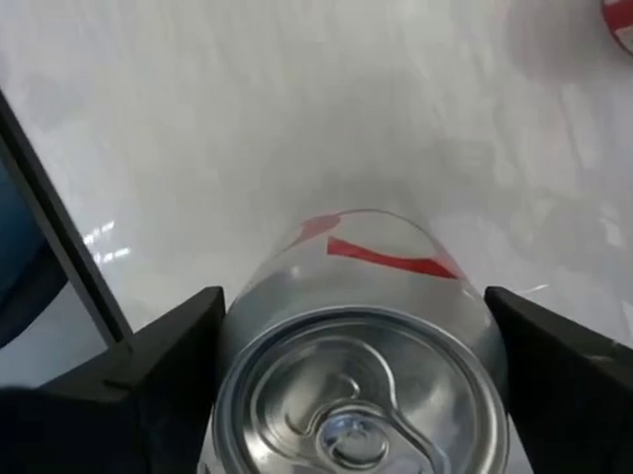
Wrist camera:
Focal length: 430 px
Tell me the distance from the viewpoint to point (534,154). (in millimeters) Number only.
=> 176
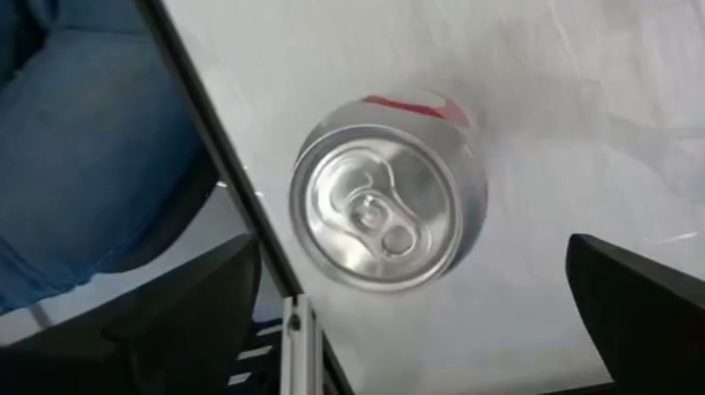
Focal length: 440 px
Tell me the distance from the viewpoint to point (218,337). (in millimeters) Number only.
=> 85
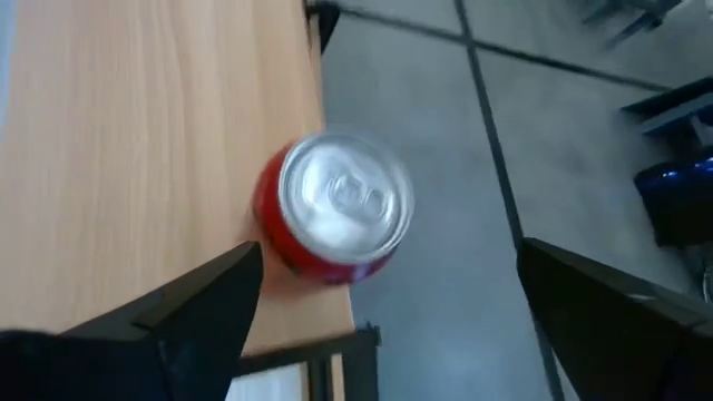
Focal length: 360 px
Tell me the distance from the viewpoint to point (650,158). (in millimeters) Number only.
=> 2027
